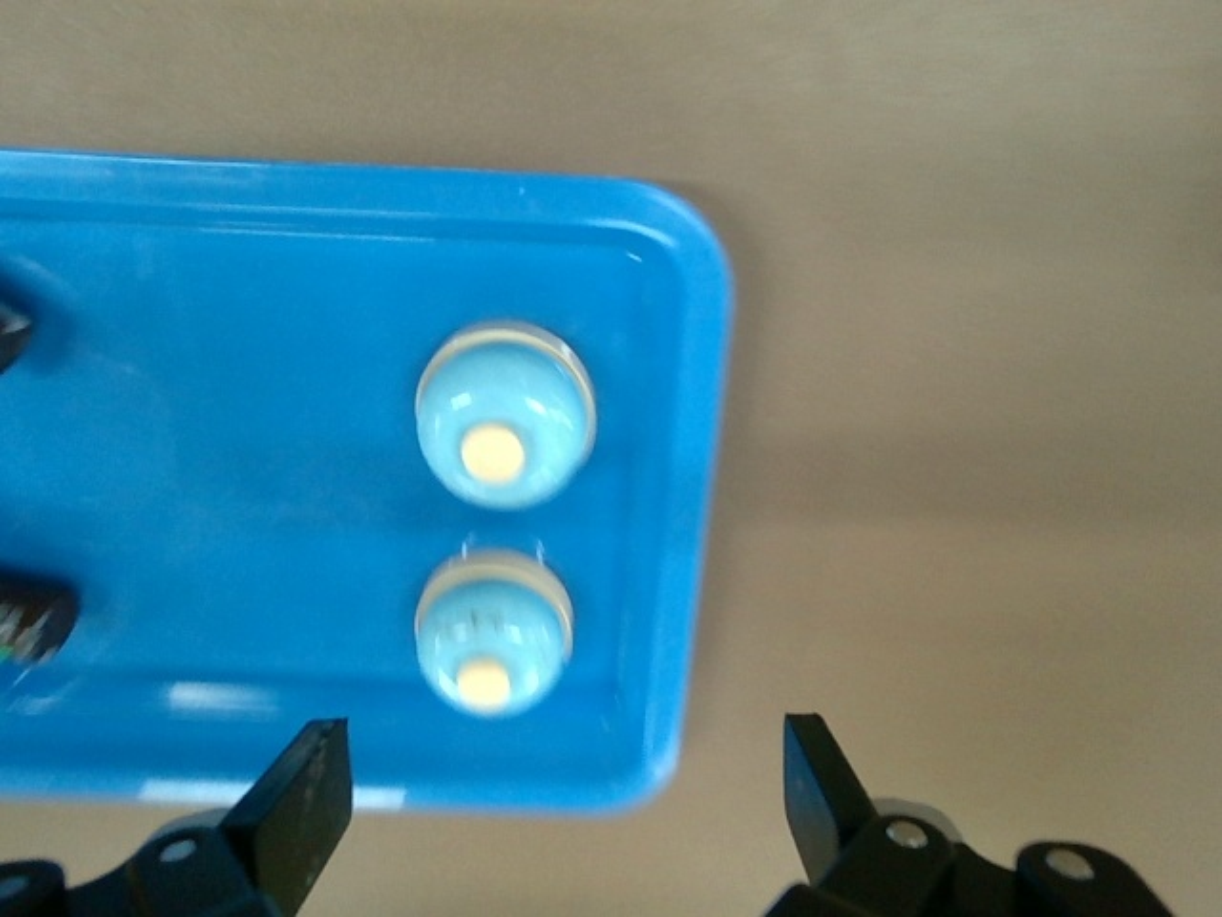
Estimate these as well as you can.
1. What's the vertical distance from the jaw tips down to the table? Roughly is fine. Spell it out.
five inches
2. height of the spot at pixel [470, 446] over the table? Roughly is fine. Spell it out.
two inches
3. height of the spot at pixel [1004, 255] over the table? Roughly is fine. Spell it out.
zero inches
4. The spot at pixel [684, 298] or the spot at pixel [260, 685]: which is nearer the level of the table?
the spot at pixel [260, 685]
